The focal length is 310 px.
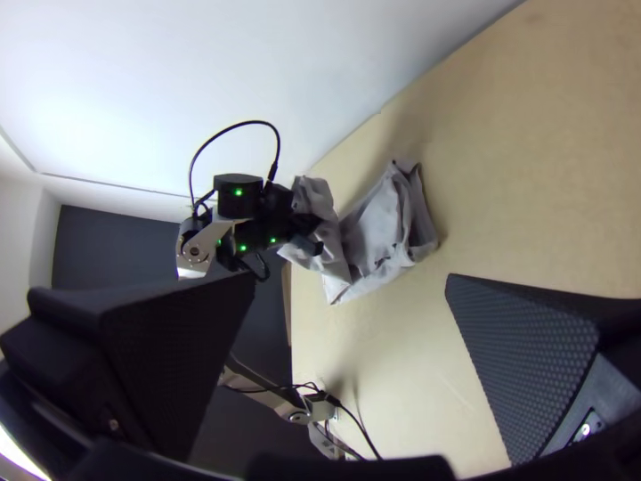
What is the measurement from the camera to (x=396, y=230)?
18.33 inches

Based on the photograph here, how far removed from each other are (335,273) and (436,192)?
0.789ft

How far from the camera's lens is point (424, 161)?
1.543 ft

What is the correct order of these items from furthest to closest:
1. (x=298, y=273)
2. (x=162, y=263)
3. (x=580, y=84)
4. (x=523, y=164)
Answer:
(x=162, y=263)
(x=298, y=273)
(x=523, y=164)
(x=580, y=84)

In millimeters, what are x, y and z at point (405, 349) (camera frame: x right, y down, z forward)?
(139, 188, 482)

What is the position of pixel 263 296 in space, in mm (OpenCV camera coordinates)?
(-365, 362, 1933)

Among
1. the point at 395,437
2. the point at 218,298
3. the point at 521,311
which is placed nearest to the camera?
the point at 521,311

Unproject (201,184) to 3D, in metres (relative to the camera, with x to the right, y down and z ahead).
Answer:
(-0.472, -0.207, 1.130)

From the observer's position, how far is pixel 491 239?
343 millimetres

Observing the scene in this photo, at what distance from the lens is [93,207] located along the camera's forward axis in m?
1.512

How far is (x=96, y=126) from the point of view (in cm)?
67.6

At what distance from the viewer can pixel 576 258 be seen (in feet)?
0.773

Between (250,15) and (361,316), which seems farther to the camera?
(361,316)

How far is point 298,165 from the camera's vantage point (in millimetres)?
943

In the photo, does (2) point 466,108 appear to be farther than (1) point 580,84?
Yes

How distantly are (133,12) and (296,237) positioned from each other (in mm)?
496

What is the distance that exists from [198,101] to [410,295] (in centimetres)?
60.3

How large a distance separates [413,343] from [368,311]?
143 millimetres

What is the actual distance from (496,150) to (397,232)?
194 mm

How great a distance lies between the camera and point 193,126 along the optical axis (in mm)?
716

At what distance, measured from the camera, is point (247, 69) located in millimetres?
515

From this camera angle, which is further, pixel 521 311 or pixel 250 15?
pixel 250 15

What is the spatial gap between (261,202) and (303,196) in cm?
8.8
